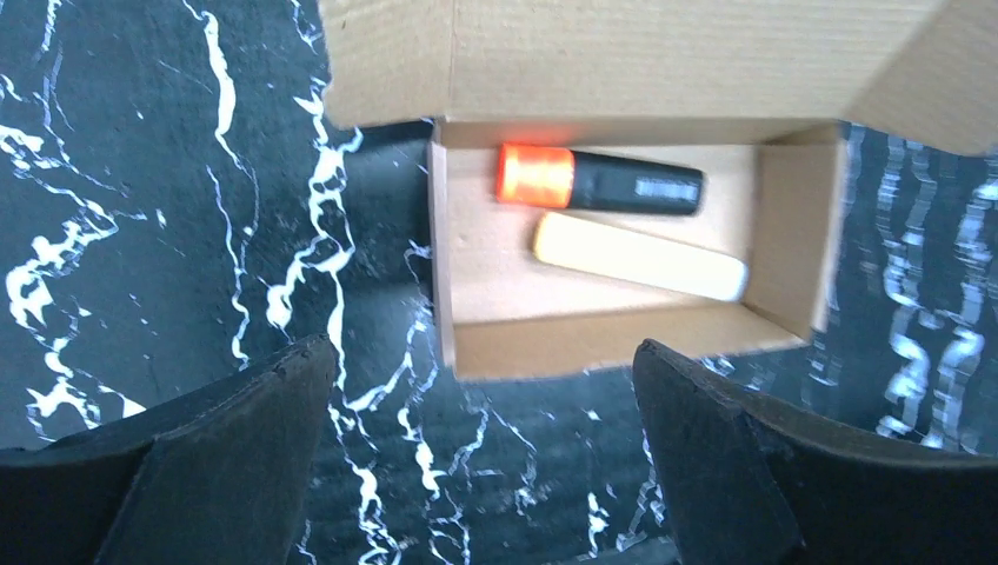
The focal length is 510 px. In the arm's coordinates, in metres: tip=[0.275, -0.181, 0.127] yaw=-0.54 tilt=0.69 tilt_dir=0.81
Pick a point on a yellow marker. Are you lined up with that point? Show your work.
Yellow marker: at (641, 257)
Where the gripper would land if lowered straight down: (456, 299)
Error right in the picture: about 0.097 m
Error up in the picture: about 0.009 m
Picture right, in the arm's axes = (cos(yaw), sin(yaw)) = (cos(-0.54), sin(-0.54)) = (0.858, -0.514)
Picture up, in the arm's axes = (-sin(yaw), cos(yaw)) = (0.514, 0.858)
Move = error right * picture right + error up * picture up = 0.097 * (0.858, -0.514) + 0.009 * (0.514, 0.858) = (0.088, -0.042) m
Goal = tip + move = (0.275, -0.181) + (0.088, -0.042) = (0.363, -0.223) m
Distance to move = sqrt(0.088^2 + (-0.042)^2) = 0.098 m
Lined up (within 0.02 m)? 0.098 >= 0.02, so no
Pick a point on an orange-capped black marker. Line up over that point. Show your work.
Orange-capped black marker: at (600, 183)
Where the gripper would land if lowered straight down: (456, 299)
Error right in the picture: about 0.073 m
Error up in the picture: about 0.046 m
Picture right, in the arm's axes = (cos(yaw), sin(yaw)) = (cos(-0.54), sin(-0.54)) = (0.858, -0.514)
Picture up, in the arm's axes = (-sin(yaw), cos(yaw)) = (0.514, 0.858)
Move = error right * picture right + error up * picture up = 0.073 * (0.858, -0.514) + 0.046 * (0.514, 0.858) = (0.086, 0.002) m
Goal = tip + move = (0.275, -0.181) + (0.086, 0.002) = (0.361, -0.179) m
Distance to move = sqrt(0.086^2 + 0.002^2) = 0.086 m
Lined up before the move (within 0.02 m)? 0.086 >= 0.02, so no
